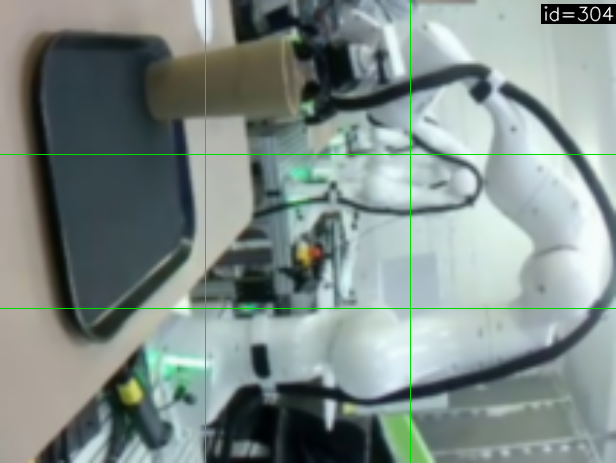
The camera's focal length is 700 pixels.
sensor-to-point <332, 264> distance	292 cm
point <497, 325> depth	103 cm
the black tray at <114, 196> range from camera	63 cm
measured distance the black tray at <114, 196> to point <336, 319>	56 cm
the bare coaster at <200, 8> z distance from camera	96 cm
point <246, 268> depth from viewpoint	276 cm
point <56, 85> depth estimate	52 cm
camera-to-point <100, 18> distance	62 cm
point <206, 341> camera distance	110 cm
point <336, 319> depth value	111 cm
